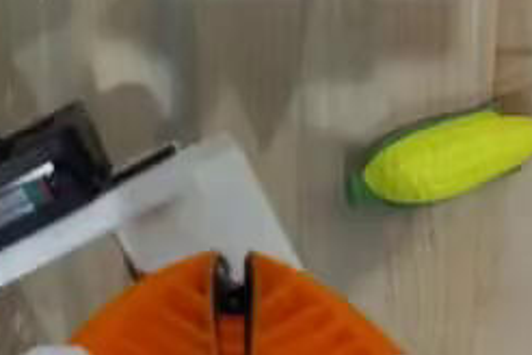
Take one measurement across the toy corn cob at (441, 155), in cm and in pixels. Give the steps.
True size: about 3.7 cm
Edges: (432, 117), (452, 195)
Size in the image = sqrt((452 - 432)^2 + (195 - 117)^2) = 81 px
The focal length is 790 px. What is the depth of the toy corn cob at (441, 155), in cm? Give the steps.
Depth = focal length * true size / size in the image = 790 * 3.7 / 81 = 36.1 cm
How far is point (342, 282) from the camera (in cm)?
39.8
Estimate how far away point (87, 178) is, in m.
0.192
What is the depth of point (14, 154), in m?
0.191
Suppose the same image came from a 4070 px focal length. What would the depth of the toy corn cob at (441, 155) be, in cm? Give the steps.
Depth = focal length * true size / size in the image = 4070 * 3.7 / 81 = 185.9 cm
